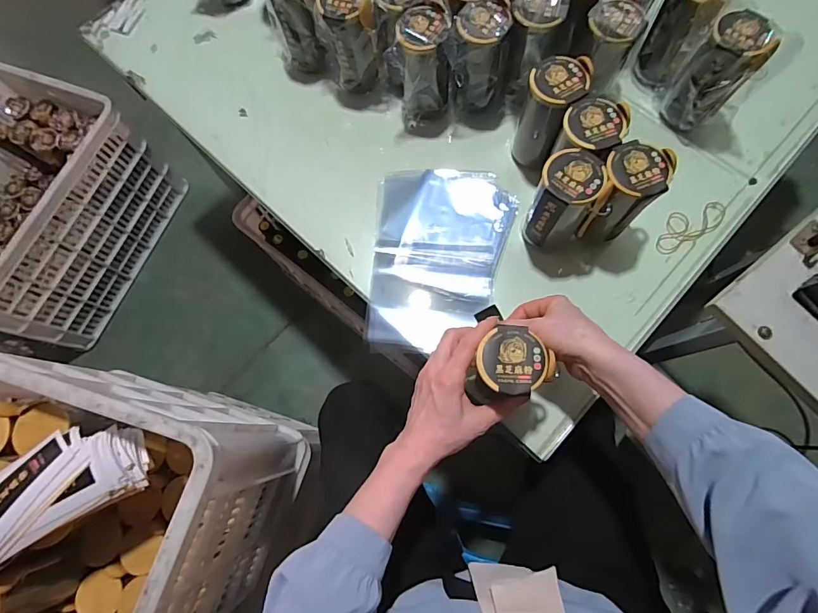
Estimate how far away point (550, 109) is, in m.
0.518
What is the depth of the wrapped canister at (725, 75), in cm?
55.0
